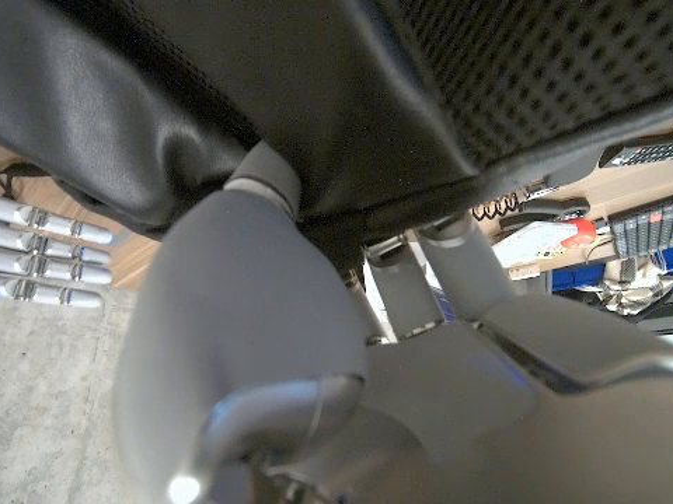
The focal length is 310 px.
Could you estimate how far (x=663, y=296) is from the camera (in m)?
1.290

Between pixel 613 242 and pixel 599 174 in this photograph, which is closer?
pixel 599 174

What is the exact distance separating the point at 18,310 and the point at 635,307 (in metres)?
1.901

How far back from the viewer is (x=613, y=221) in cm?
72.1

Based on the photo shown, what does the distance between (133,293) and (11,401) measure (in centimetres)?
29.3

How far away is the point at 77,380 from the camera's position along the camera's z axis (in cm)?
60.8

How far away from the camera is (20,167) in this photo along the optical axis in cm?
34.2

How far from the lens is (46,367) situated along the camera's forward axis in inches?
22.54

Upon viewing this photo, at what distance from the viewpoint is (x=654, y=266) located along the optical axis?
1.109 meters

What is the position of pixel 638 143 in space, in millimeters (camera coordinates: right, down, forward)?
(430, -141, 492)

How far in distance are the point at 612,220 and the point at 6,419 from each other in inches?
49.52

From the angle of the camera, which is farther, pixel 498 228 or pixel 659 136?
pixel 498 228

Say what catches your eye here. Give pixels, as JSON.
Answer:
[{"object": "backpack", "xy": [281, 84]}]

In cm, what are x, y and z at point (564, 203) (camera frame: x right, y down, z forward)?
(43.2, -8.3, 63.9)

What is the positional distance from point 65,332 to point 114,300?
0.116 meters

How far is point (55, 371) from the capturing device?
0.582m

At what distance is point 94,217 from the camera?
1.501 ft

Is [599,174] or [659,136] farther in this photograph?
[599,174]
